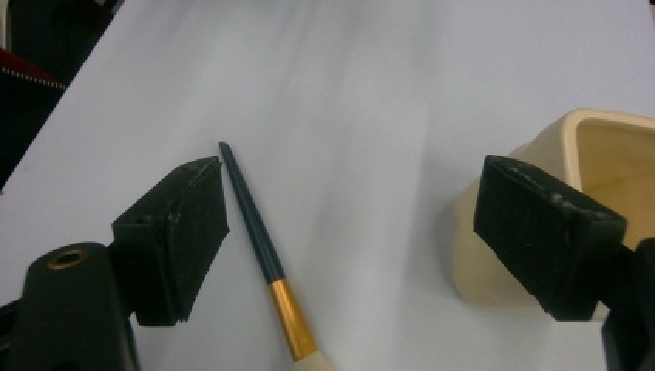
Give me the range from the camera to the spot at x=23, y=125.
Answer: around 23.4 centimetres
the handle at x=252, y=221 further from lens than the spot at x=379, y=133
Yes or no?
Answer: no
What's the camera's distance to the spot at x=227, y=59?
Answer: around 27.1 centimetres
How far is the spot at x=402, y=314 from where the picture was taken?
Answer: around 21.2 centimetres
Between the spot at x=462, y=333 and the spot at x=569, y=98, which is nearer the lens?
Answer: the spot at x=462, y=333
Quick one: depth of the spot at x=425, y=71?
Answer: around 29.0 centimetres
